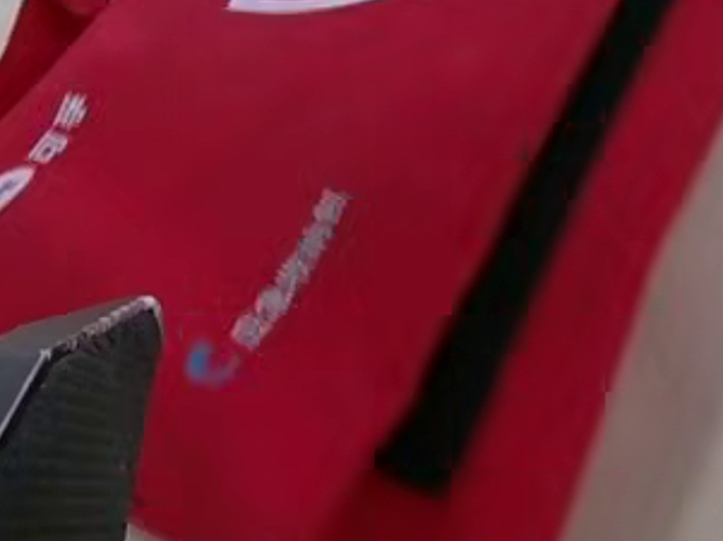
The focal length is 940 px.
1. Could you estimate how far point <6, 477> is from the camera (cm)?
6.5 cm
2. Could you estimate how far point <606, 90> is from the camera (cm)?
18.6 cm
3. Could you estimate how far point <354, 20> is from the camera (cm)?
19.2 cm
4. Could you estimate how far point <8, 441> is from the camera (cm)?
6.6 cm
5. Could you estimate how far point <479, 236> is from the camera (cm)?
15.4 cm
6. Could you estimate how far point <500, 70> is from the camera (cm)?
17.1 cm
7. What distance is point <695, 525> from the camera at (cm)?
15.3 cm
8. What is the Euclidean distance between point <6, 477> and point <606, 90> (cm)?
15.1 cm
